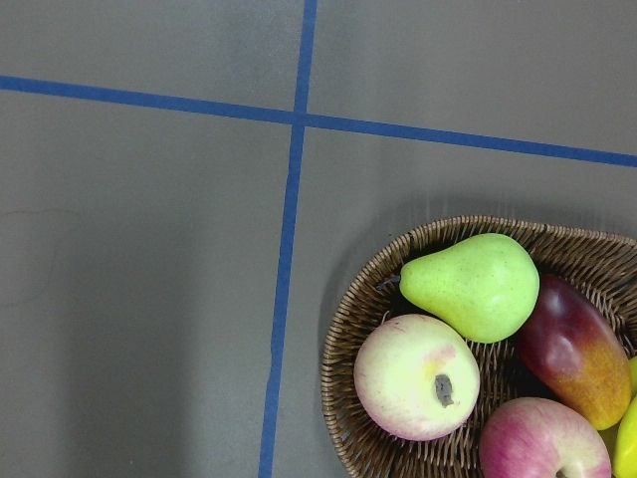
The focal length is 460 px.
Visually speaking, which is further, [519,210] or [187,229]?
[519,210]

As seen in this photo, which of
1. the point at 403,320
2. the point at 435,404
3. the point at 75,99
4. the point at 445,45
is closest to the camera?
the point at 435,404

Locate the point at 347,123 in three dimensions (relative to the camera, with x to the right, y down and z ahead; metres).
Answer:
(0.023, -0.090, 0.364)

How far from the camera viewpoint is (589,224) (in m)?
0.39

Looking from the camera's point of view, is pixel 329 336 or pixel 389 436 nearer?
pixel 329 336

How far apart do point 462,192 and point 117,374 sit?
301mm

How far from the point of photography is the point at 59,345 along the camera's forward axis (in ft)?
1.10

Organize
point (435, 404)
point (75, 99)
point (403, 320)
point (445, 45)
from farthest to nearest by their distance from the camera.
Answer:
point (445, 45) → point (75, 99) → point (403, 320) → point (435, 404)

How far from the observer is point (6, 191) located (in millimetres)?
332

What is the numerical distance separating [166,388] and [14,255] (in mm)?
147

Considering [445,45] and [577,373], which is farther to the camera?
[445,45]

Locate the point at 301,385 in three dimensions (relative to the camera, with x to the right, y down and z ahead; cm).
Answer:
(-1.4, 11.5, 35.6)

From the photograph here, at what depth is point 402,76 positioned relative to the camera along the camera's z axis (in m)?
0.37

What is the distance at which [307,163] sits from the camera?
14.14 inches

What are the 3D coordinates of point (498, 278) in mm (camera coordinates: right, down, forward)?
(117, 27, 301)

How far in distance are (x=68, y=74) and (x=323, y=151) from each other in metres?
0.20

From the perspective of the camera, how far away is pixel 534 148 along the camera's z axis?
0.38 metres

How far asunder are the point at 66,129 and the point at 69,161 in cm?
2.4

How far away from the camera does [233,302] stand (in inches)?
13.81

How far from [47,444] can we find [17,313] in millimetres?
98

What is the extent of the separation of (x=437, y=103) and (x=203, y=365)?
0.909ft

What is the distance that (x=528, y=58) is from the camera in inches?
15.07

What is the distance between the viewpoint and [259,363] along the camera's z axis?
0.35 m
